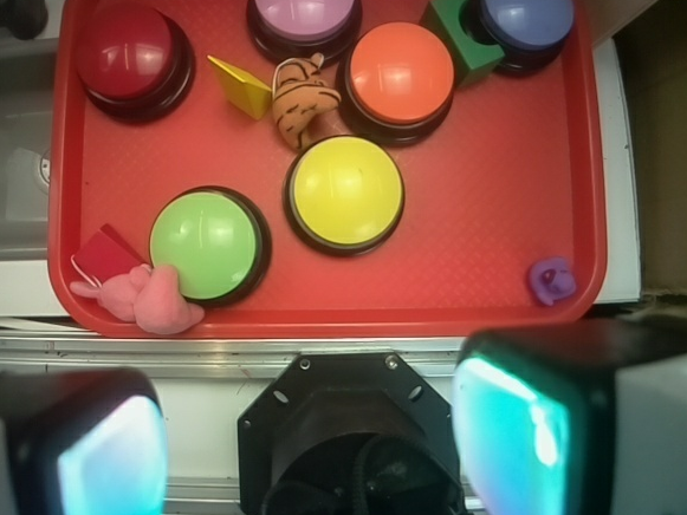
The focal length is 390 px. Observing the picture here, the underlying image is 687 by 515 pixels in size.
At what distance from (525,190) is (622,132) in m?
0.107

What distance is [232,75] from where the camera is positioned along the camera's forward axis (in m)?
0.222

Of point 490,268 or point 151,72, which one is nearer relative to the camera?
point 151,72

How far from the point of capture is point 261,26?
26.0 cm

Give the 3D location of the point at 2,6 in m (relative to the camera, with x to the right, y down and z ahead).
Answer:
(-0.259, -0.193, 0.246)

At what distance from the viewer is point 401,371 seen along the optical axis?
267mm

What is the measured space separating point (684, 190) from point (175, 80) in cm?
39.1

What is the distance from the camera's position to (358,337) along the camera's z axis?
0.917 ft

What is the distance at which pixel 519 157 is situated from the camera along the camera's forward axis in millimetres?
300

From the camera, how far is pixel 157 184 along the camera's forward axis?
0.275 m

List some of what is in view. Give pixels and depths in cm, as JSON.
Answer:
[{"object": "yellow button", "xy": [345, 190], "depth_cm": 25.5}, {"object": "red button", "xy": [130, 52], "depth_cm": 24.4}, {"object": "yellow block", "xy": [242, 85], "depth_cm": 23.1}, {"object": "tiger toy", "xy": [302, 99], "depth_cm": 24.2}, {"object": "pink-purple button", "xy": [302, 0], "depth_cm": 25.3}]

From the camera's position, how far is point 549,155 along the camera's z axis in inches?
11.93

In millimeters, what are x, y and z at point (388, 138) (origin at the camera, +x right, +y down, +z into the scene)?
(33, -86, 282)

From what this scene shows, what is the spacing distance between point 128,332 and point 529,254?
29.8cm

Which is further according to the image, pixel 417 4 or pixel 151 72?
pixel 417 4

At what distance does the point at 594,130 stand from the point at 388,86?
16.7 centimetres

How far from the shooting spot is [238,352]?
0.906 feet
